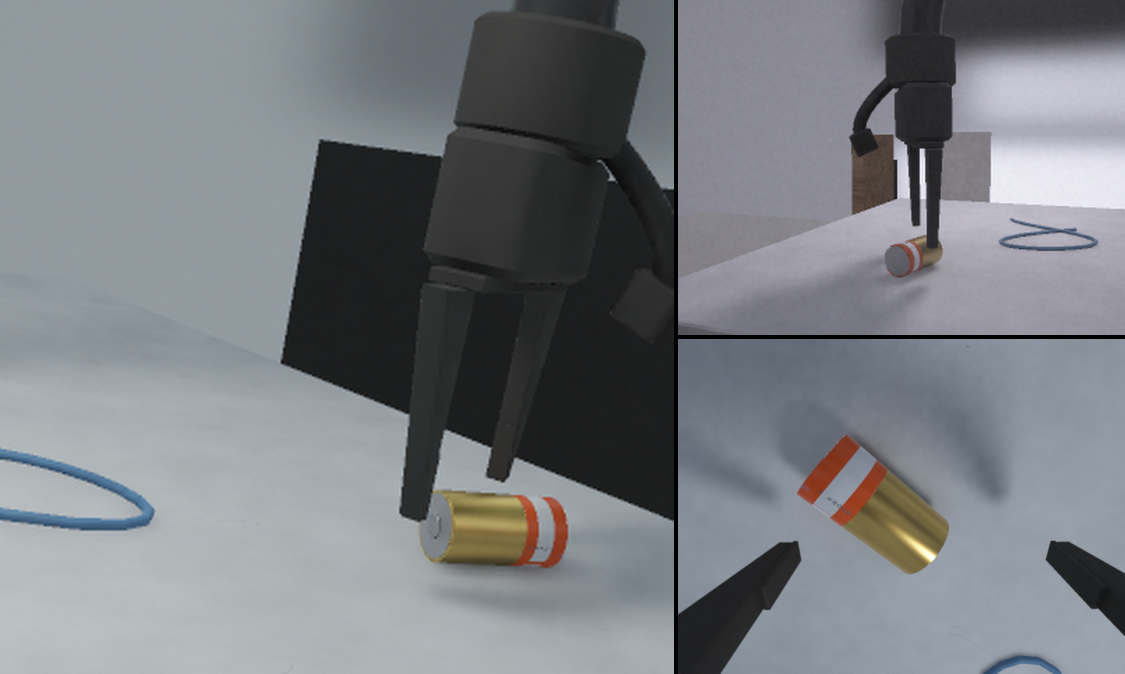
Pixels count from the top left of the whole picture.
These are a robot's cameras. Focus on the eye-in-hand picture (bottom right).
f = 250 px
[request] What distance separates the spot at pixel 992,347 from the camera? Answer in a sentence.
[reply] It's roughly 0.103 m from the lens.
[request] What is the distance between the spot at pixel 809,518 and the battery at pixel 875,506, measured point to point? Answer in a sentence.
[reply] I'd say 0.055 m.
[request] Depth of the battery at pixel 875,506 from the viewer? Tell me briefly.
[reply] About 0.097 m from the camera.
